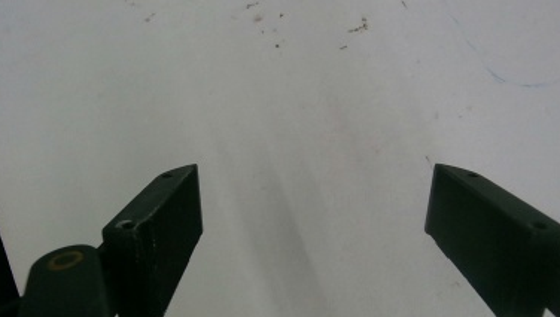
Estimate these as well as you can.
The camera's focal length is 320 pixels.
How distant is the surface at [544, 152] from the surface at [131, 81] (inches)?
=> 10.0 in.
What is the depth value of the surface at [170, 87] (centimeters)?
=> 19.8 cm.
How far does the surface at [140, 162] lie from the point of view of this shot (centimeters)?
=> 18.8 cm.
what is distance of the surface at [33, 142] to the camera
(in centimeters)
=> 19.0 cm.
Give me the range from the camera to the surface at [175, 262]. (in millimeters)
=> 81 mm.
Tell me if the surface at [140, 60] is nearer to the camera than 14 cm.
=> No.
